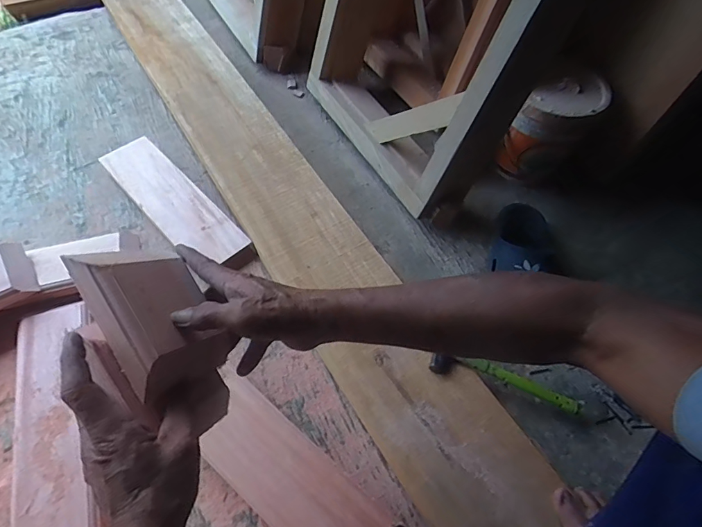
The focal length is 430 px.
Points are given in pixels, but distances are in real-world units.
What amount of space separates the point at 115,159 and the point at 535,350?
89.5 cm

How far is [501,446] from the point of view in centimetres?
63.0

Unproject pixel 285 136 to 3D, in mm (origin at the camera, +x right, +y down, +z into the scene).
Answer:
(-145, -281, 945)

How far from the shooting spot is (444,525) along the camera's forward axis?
57.8 centimetres

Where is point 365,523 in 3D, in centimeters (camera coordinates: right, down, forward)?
(1.8, 33.3, 54.9)

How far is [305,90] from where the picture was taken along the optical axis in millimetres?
1076

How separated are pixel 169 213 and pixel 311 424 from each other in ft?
1.594

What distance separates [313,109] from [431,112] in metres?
0.387

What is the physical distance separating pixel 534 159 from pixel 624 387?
0.712 metres

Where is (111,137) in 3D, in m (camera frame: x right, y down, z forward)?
(-0.547, -0.287, 0.977)

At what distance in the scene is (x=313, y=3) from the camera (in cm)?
103.8

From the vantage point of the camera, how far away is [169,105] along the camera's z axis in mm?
995

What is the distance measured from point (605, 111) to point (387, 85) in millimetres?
507

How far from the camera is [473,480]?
0.604m

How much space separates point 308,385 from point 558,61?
2.326 feet

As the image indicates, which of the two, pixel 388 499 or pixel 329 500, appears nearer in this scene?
pixel 329 500

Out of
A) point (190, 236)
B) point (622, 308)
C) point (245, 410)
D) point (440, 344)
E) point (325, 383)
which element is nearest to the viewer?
point (622, 308)

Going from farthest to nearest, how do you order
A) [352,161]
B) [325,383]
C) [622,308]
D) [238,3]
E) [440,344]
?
[238,3]
[352,161]
[325,383]
[440,344]
[622,308]

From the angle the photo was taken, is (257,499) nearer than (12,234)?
Yes

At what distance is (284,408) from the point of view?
26.77 inches

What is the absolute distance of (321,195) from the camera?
86.1cm

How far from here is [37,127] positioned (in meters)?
0.984

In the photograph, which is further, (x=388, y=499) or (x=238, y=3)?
(x=238, y=3)
